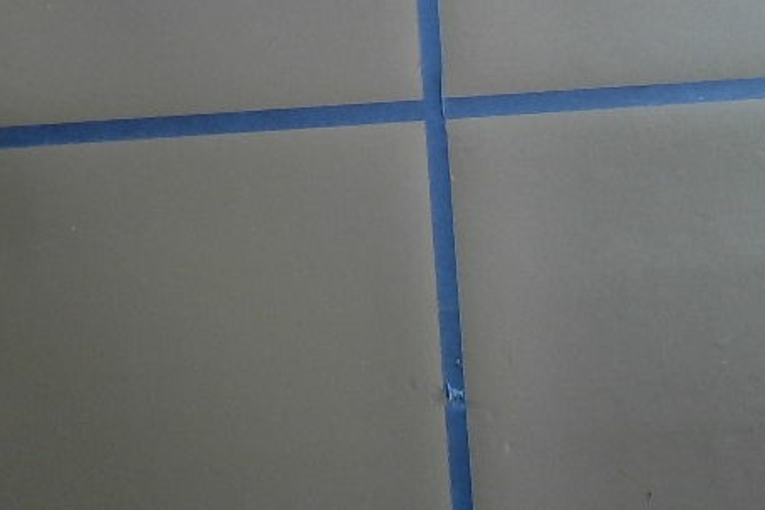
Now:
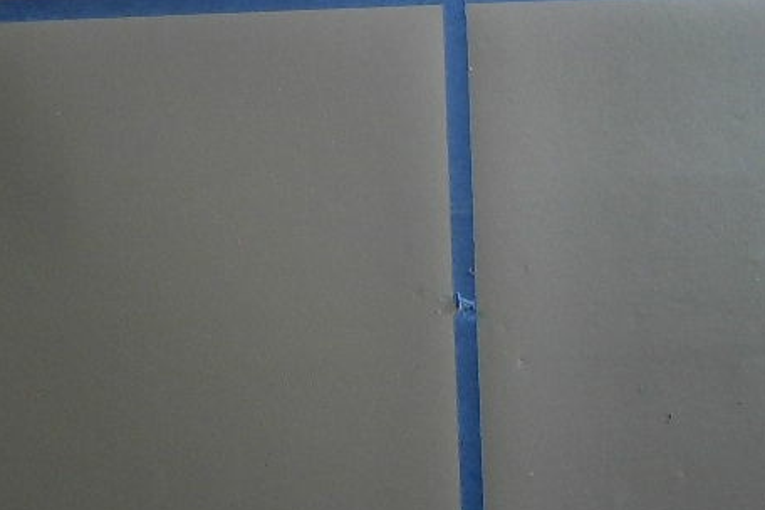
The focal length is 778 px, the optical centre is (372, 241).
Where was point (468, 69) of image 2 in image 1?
[450, 178]
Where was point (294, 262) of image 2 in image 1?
[294, 360]
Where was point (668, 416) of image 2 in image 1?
[648, 495]
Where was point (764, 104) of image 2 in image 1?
[721, 202]
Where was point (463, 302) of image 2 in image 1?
[453, 392]
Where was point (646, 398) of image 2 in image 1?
[627, 478]
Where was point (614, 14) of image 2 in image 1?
[581, 125]
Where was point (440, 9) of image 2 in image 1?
[422, 124]
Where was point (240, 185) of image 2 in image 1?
[243, 290]
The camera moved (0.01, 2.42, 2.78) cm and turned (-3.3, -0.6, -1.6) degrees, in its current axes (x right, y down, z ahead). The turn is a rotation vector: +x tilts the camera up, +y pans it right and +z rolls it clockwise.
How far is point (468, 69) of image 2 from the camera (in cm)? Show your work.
Same point in image 1: (450, 178)
Lens distortion: small
Without the rotation = (450, 178) rotated by (3.3, 0.6, 1.6) degrees = (461, 135)
Disparity in y = 135 - 69 = 66 px
Pixels from centre = 135 - 241 = -106 px
Depth = (focal length · move down - pixels from centre · move ahead) / disparity = (778 · 2.42 - (-106) · 2.78) / 66 = (1882.76 - (-294.68)) / 66 = 2177.44 / 66 = 33.0 cm
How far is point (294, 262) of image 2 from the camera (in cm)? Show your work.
Same point in image 1: (294, 360)
Lens distortion: small
Without the rotation = (294, 360) rotated by (3.3, 0.6, 1.6) degrees = (300, 312)
Disparity in y = 312 - 262 = 50 px
Pixels from centre = 312 - 241 = 71 px
Depth = (focal length · move down - pixels from centre · move ahead) / disparity = (778 · 2.42 - 71 · 2.78) / 50 = (1882.76 - 197.38) / 50 = 1685.38 / 50 = 33.7 cm
